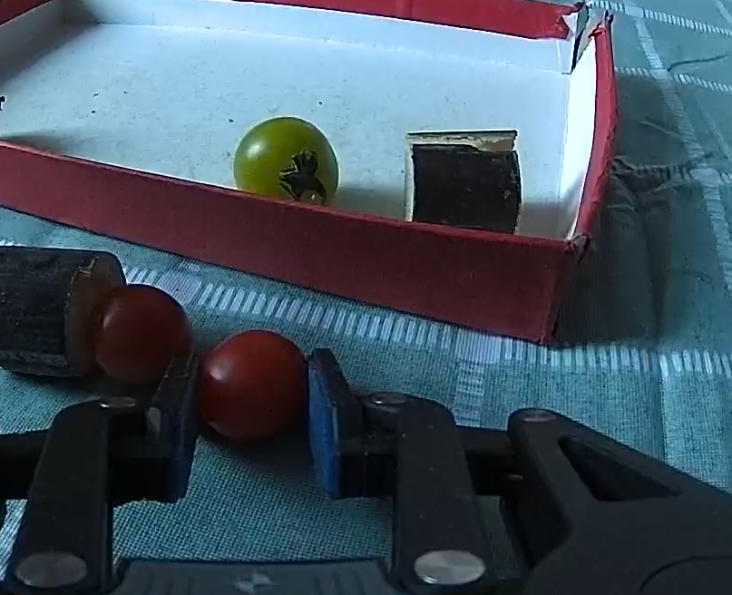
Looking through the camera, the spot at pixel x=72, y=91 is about 29.2 cm away.
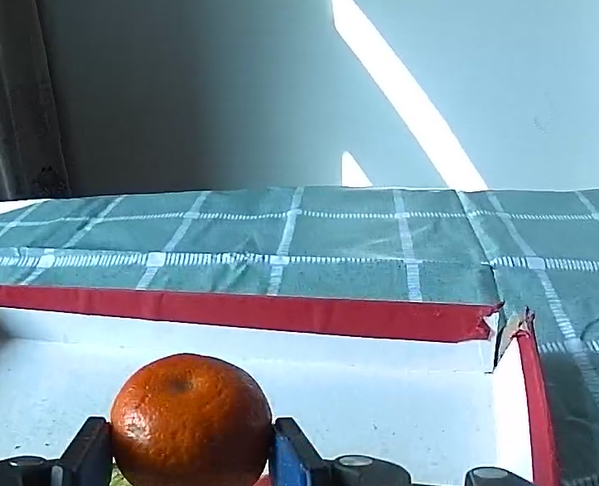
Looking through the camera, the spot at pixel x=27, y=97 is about 122.2 cm away.
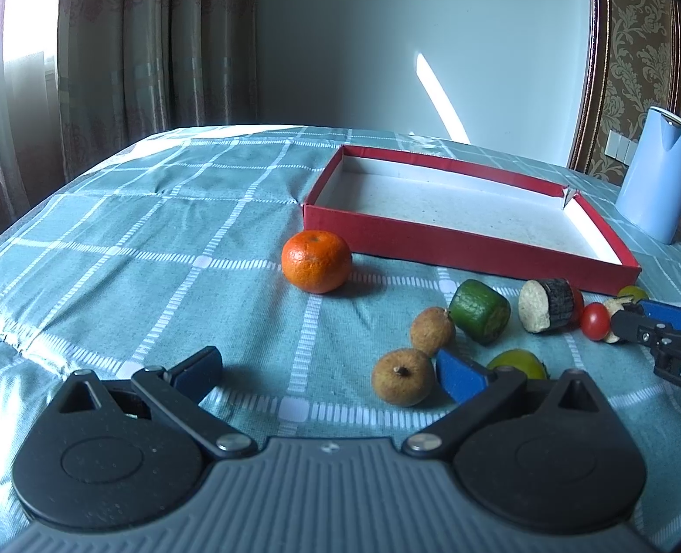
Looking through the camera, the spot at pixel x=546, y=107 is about 83.2 cm away.
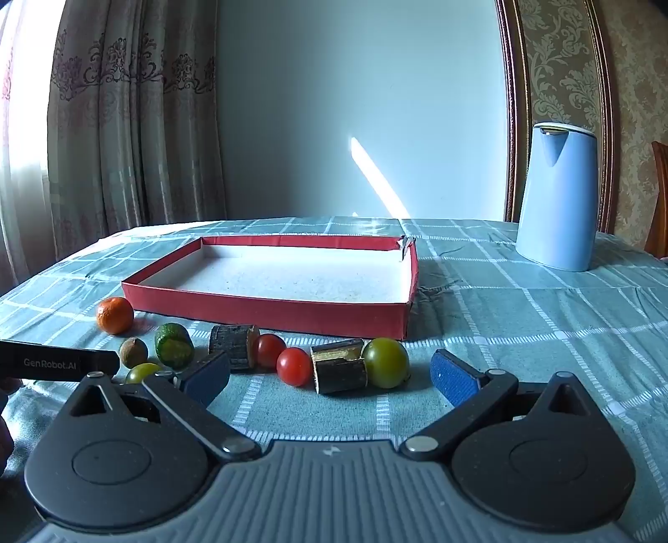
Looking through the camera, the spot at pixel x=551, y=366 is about 20.0 cm away.
